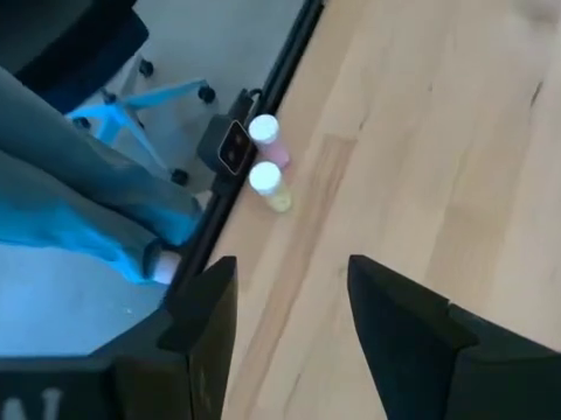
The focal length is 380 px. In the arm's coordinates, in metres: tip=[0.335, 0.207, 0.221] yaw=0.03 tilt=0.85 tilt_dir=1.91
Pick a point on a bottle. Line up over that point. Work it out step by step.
Bottle: at (267, 179)
Going straight down, the gripper lands at: (367, 340)
Offset right in the picture ≈ -0.062 m
Offset up in the picture ≈ 0.124 m
Picture right, in the arm's axes = (cos(yaw), sin(yaw)) = (cos(0.03), sin(0.03)) = (1.000, 0.030)
Picture up, in the arm's axes = (-sin(yaw), cos(yaw)) = (-0.030, 1.000)
Move = offset right · picture right + offset up · picture up = -0.062 · (1.000, 0.030) + 0.124 · (-0.030, 1.000) = (-0.066, 0.122) m
Goal = tip + move = (0.335, 0.207) + (-0.066, 0.122) = (0.269, 0.329) m
Length of the move = √((-0.066)² + 0.122²) = 0.139 m
Lined up before the move (within 0.02 m)? 0.139 ≥ 0.02, so no
